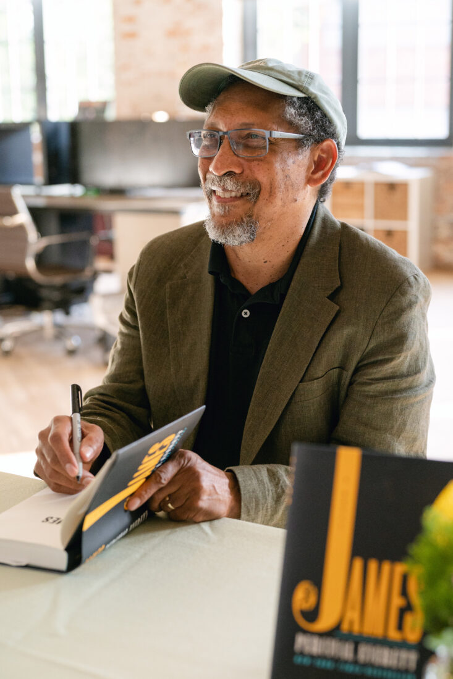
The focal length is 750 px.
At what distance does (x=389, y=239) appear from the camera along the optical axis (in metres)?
6.32

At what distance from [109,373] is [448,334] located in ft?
12.0

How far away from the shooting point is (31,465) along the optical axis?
3127mm

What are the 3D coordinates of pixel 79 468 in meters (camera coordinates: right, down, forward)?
(-0.22, 0.20, 1.13)

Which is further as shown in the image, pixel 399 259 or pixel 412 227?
pixel 412 227

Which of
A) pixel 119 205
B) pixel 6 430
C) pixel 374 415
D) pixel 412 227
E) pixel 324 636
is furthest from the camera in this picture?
pixel 412 227

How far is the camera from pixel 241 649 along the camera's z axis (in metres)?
0.79

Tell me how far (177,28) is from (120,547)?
640 centimetres

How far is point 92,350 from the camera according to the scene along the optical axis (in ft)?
16.1

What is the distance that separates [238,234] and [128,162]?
4.44 m

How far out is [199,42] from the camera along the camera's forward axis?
260 inches

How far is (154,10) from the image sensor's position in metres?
6.66

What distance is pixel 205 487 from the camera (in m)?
1.10

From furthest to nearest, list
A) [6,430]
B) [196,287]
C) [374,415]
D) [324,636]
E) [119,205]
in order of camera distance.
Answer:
1. [119,205]
2. [6,430]
3. [196,287]
4. [374,415]
5. [324,636]

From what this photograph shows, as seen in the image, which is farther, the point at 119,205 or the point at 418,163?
the point at 418,163

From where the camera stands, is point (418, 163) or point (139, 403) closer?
point (139, 403)

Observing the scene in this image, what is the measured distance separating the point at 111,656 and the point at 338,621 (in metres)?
0.27

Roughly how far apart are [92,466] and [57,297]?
3.82 metres

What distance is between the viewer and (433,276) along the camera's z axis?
655 centimetres

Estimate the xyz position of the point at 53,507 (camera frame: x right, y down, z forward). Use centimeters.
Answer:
(-25, 24, 108)

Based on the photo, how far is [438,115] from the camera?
6.66m

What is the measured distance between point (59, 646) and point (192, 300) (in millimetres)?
815

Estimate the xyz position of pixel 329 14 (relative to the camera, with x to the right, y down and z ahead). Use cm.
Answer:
(94, -299, 686)
